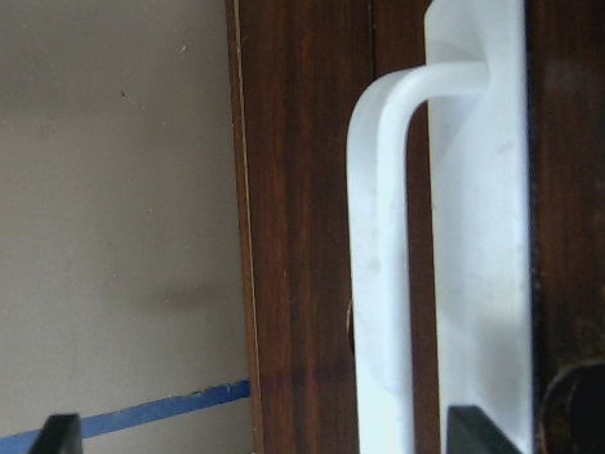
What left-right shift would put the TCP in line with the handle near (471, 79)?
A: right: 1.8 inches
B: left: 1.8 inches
A
